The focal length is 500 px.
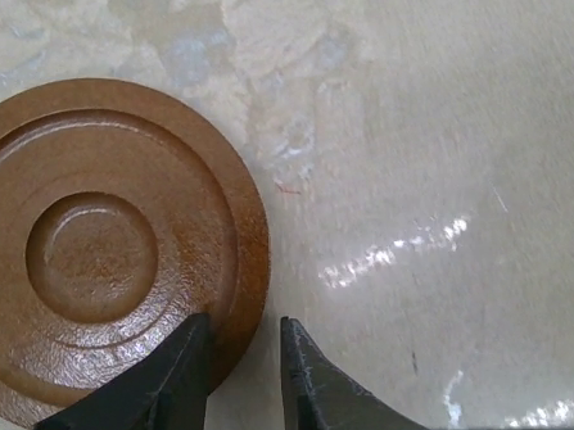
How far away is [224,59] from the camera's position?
166 millimetres

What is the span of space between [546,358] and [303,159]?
0.101 meters

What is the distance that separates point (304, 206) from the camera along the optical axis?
0.163 meters

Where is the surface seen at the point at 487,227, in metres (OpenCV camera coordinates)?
(0.065, 0.004, 0.164)

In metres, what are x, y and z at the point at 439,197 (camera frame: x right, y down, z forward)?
(0.049, -0.006, 0.164)

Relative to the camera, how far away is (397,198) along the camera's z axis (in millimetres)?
164

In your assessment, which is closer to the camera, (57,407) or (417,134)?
(57,407)

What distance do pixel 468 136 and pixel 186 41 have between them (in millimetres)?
97

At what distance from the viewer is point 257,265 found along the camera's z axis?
150 millimetres

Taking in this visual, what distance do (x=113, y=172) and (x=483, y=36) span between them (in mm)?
127

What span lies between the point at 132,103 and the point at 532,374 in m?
0.152

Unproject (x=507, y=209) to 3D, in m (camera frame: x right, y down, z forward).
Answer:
(0.071, -0.002, 0.164)

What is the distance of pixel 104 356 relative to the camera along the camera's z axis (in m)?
0.143

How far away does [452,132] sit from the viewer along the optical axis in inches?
6.53

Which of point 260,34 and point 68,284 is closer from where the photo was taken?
point 68,284

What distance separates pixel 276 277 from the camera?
16.1 cm

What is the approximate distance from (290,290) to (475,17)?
0.108 metres

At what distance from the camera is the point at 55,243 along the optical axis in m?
0.149

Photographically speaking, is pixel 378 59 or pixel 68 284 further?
pixel 378 59

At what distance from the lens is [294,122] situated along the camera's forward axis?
6.50 inches

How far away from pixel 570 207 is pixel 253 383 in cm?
11.8
